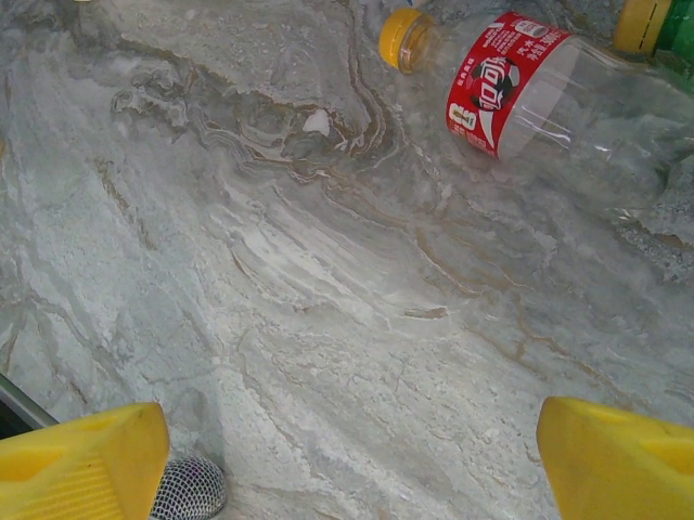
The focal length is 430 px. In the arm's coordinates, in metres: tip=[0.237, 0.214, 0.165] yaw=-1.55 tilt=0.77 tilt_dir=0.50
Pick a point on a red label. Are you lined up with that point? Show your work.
Red label: at (514, 46)
Going straight down, the gripper lands at: (467, 381)
Offset right in the picture ≈ 0.042 m
Offset up in the picture ≈ 0.142 m
Picture right, in the arm's axes = (cos(yaw), sin(yaw)) = (cos(-1.55), sin(-1.55)) = (0.021, -1.000)
Picture up, in the arm's axes = (-sin(yaw), cos(yaw)) = (1.000, 0.021)
Move = offset right × picture right + offset up × picture up = 0.042 × (0.021, -1.000) + 0.142 × (1.000, 0.021) = (0.143, -0.039) m
Target = tip + move = (0.237, 0.214) + (0.143, -0.039) = (0.380, 0.175) m
Distance to move = √(0.143² + (-0.039)²) = 0.148 m
Lined up (within 0.02 m)? 0.148 ≥ 0.02, so no
